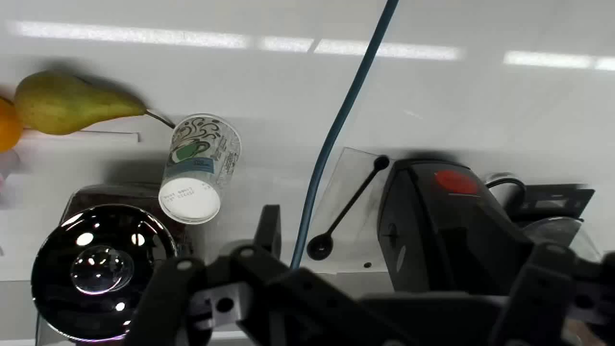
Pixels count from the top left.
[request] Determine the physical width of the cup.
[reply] ~6.8cm
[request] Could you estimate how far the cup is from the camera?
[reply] ~36.8cm
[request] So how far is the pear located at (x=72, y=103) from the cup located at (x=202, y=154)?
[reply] ~13.5cm
